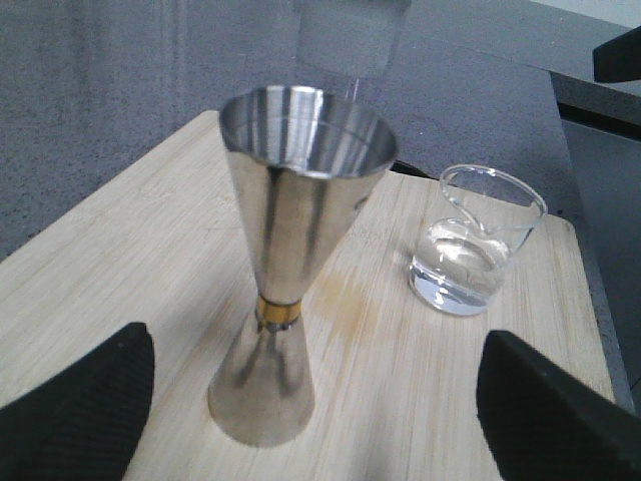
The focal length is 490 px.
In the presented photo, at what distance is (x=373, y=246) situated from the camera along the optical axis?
27.9 centimetres

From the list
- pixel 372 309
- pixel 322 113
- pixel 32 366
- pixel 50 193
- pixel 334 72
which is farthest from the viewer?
pixel 334 72

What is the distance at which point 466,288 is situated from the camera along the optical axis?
24.5cm

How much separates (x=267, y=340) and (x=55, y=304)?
0.102m

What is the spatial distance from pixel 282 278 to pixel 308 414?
76 mm

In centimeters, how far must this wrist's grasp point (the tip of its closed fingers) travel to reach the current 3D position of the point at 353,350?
10.4

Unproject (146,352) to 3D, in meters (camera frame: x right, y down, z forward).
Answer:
(-0.039, 0.029, 0.110)

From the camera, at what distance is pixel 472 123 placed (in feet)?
1.655

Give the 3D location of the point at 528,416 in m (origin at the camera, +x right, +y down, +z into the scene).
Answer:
(0.039, 0.037, 0.095)

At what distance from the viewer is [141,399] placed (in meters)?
0.108

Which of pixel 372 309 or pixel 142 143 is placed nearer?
pixel 372 309

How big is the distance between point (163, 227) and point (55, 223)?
0.050m

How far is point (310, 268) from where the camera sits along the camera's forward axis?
0.137 metres

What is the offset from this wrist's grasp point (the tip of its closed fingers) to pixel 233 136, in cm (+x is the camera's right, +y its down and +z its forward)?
(-2.1, -5.4, 0.5)

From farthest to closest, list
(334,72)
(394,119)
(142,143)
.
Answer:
(334,72) > (394,119) > (142,143)

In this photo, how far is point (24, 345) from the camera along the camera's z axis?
0.619 ft

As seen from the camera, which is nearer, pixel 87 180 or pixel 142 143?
pixel 87 180

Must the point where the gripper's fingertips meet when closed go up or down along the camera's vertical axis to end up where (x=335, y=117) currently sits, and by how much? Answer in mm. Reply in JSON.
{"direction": "up", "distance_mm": 62}

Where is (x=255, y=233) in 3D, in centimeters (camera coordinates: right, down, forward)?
(-1.7, 0.3, 12.7)

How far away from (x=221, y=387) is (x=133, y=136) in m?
0.237

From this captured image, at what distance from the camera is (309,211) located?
4.57 inches

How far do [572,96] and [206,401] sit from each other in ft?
2.371

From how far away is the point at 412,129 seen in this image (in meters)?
0.465

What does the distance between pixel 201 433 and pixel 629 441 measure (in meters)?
0.140

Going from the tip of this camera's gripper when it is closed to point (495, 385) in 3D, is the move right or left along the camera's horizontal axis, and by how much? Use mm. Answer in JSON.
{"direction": "right", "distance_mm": 38}

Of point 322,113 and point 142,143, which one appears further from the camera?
point 142,143

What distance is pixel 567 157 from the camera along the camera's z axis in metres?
0.479
